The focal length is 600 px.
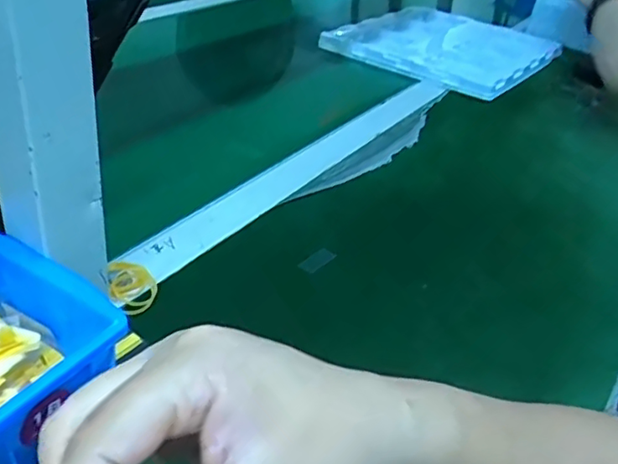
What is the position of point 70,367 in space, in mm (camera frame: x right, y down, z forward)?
(-112, 64, 284)

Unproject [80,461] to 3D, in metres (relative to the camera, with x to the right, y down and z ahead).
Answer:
(-0.059, 0.060, 0.157)

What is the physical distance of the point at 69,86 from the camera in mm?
296

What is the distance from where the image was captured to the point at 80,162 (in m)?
0.326

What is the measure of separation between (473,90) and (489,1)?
1384mm

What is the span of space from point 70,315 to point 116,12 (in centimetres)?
19.2

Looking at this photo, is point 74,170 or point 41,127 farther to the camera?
point 74,170

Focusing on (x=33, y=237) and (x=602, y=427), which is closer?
(x=602, y=427)

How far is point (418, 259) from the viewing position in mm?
478

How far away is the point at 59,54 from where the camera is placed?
283 mm

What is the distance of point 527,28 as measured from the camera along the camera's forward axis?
106.4cm

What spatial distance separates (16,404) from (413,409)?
17.8cm

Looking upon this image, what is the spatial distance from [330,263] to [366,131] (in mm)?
244

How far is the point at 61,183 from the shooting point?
1.054 feet

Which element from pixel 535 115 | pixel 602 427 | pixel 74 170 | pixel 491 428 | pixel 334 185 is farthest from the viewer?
pixel 535 115

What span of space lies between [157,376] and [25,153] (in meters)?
0.183

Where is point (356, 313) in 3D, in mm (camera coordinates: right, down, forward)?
(36, 62, 457)

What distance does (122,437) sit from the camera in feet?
0.522

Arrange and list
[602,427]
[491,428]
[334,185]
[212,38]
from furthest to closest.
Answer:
[212,38] → [334,185] → [602,427] → [491,428]

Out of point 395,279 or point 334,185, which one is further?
point 334,185

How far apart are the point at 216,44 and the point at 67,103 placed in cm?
145.9

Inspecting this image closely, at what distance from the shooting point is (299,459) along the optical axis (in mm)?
170

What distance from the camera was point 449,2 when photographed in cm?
209.0
